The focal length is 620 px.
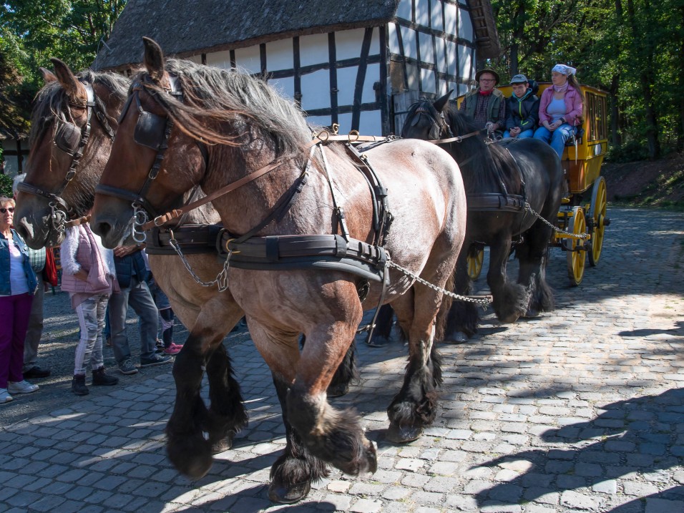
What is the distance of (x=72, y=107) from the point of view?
3.44m

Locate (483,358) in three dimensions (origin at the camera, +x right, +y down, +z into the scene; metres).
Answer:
(1.23, 0.88, 5.45)

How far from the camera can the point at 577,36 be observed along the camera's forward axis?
91.4 feet

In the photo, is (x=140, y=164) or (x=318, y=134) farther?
(x=318, y=134)

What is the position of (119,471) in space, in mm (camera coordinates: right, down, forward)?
(-1313, 1268, 3666)

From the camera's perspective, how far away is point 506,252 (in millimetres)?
6007

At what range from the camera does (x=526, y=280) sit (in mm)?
6819

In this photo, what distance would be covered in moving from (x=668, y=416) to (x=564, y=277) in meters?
5.31

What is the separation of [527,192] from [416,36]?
385 inches

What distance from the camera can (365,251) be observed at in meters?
2.89

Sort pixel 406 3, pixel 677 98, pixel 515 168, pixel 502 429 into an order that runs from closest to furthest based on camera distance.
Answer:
pixel 502 429
pixel 515 168
pixel 406 3
pixel 677 98

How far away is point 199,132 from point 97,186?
49cm

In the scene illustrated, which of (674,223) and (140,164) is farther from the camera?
(674,223)

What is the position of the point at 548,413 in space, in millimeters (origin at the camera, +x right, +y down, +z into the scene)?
(1337, 1015, 4072)

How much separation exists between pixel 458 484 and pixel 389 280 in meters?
1.11

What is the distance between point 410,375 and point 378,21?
34.8 feet

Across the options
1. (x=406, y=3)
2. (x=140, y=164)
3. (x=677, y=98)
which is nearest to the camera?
(x=140, y=164)

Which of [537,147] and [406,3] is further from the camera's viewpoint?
[406,3]

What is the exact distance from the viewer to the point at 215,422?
12.3ft

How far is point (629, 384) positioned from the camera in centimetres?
448

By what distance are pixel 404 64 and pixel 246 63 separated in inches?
150

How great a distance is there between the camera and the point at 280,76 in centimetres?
1456

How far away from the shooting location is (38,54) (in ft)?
82.1
